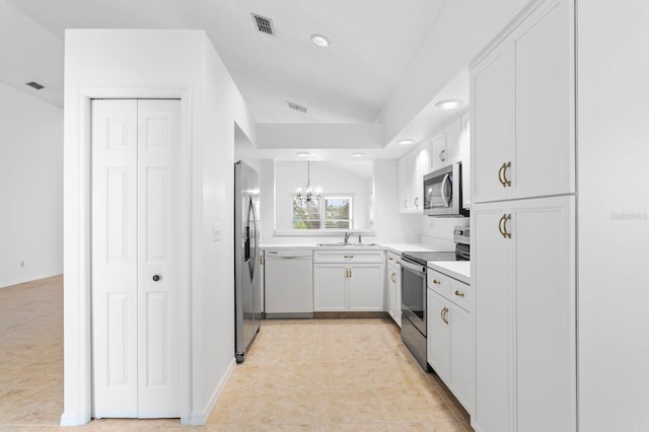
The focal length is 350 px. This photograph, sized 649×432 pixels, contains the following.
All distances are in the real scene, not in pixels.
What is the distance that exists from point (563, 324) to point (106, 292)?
2.36 m

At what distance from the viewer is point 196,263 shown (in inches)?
82.8

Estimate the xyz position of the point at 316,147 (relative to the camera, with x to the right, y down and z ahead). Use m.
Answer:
(-0.10, -0.86, 4.38)

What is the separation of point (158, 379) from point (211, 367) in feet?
1.05

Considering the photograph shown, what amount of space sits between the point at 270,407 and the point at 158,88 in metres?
2.14

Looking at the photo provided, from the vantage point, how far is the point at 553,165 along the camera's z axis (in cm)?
129

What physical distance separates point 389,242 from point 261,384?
2.89 m

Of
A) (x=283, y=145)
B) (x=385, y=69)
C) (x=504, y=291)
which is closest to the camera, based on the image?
(x=504, y=291)

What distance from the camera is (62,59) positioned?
4918mm

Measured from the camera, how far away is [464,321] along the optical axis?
2111 mm

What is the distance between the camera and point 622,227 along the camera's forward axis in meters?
1.18

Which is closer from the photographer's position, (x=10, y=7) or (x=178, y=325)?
(x=178, y=325)

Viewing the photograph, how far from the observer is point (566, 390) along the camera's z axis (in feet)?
4.06

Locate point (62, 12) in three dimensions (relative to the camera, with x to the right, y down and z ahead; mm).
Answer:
(-2475, -1920, 3309)

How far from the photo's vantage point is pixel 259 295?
3.89 meters

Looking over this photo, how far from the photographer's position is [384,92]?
151 inches

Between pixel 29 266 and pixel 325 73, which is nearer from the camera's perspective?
pixel 325 73

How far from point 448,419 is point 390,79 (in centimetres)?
290

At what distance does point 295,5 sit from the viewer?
2.56 meters

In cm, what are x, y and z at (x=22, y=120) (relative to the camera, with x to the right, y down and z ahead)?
(-521, -166, 605)

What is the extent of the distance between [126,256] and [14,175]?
5.62 metres

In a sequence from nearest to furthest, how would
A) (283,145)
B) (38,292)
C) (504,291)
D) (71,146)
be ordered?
(504,291) → (71,146) → (283,145) → (38,292)
